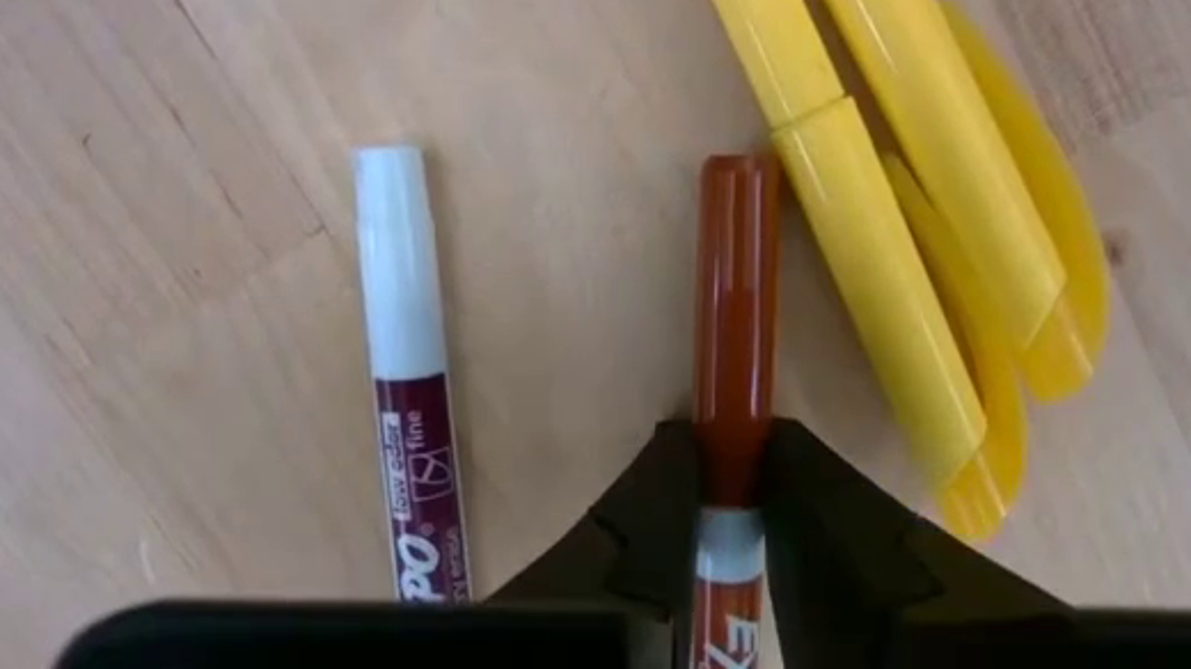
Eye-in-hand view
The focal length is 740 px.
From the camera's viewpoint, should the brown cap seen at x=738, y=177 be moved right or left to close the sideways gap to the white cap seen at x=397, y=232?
left
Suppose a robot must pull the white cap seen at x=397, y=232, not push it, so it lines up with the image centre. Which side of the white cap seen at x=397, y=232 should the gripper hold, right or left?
right
